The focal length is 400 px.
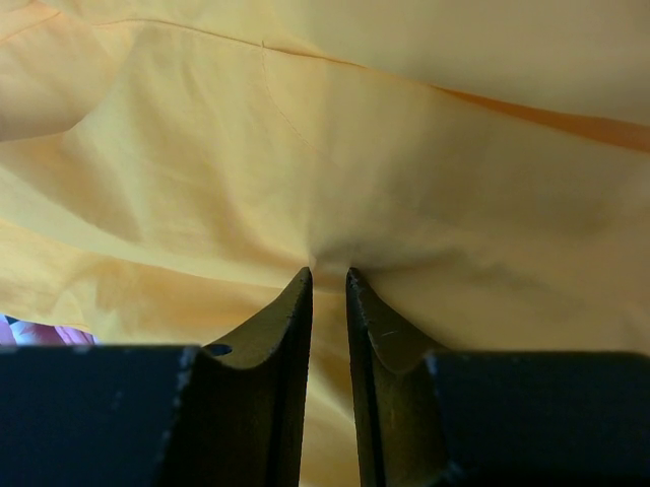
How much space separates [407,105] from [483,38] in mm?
31

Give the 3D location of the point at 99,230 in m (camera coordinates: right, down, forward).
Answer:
(-0.119, -0.003, 0.201)

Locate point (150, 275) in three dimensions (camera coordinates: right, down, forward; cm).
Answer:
(-9.5, 2.1, 20.8)

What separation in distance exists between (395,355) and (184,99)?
154 millimetres

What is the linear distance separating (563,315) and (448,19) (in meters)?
0.104

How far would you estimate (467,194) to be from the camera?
0.134 metres

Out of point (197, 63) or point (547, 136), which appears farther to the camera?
point (197, 63)

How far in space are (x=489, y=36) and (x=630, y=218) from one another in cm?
7.1

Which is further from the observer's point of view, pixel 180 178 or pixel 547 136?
pixel 180 178

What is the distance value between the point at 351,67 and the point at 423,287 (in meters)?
0.086

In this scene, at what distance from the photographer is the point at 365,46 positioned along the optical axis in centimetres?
13.5

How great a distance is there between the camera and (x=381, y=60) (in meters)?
0.135

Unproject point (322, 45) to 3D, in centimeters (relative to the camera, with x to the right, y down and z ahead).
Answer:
(-0.1, -7.1, 14.3)

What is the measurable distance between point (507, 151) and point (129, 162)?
17.0cm

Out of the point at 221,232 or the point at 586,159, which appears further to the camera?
the point at 221,232

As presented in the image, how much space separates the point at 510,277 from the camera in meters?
0.133

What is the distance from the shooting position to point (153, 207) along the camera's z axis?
0.613ft

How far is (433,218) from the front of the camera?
0.139 m

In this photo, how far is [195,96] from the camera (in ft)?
0.572

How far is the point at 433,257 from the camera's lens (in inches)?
5.63

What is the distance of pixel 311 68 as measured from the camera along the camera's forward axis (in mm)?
147
